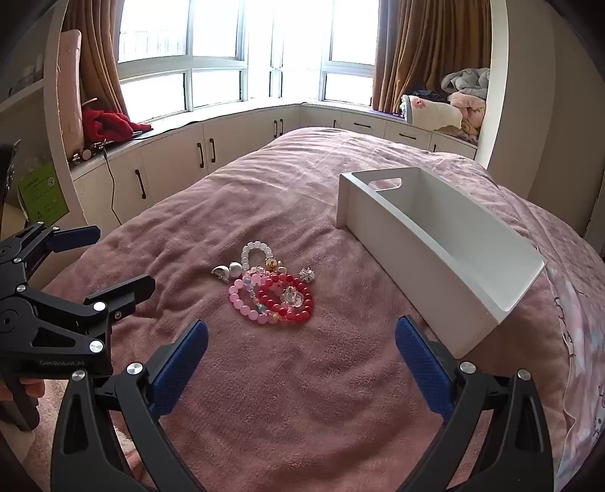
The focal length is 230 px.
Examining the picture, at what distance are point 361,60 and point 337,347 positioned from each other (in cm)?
249.7

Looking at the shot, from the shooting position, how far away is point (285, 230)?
37.1 centimetres

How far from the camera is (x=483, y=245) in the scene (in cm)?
27.9

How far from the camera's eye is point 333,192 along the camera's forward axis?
1.535 ft

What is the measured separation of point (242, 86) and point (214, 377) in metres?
2.355

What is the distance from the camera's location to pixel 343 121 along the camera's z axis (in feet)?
5.226

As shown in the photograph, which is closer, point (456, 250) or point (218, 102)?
point (456, 250)

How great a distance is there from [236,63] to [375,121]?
1338 millimetres

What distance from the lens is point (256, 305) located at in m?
0.270

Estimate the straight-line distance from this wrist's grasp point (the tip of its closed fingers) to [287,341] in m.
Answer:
0.120

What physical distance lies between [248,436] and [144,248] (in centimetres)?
31.6

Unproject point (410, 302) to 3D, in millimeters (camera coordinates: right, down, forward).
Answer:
(140, 66, 273)

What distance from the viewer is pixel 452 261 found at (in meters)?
0.188

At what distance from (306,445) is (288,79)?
2849mm

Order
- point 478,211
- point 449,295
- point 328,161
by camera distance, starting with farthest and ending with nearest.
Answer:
point 328,161 → point 478,211 → point 449,295

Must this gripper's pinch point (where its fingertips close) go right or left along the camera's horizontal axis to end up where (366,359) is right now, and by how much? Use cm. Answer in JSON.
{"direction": "right", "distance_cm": 6.5}

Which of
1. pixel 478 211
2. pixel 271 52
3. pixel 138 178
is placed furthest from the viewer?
pixel 271 52

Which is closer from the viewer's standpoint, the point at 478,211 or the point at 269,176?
the point at 478,211

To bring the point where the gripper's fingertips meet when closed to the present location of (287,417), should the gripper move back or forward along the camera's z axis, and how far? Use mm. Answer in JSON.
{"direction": "forward", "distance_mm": 42}

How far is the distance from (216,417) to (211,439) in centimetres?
2.4

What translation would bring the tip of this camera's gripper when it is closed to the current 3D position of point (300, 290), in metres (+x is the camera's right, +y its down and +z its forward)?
(-0.004, 0.011, 0.160)

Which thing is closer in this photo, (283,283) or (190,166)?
(283,283)

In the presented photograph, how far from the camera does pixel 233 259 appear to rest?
1.061 feet

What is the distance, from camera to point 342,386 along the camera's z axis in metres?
0.195

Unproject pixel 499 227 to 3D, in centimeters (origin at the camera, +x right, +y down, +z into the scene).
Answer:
(28.5, -3.6, 24.5)

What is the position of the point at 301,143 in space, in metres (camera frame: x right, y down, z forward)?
(-0.002, -0.357, 0.710)

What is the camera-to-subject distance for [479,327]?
0.164 meters
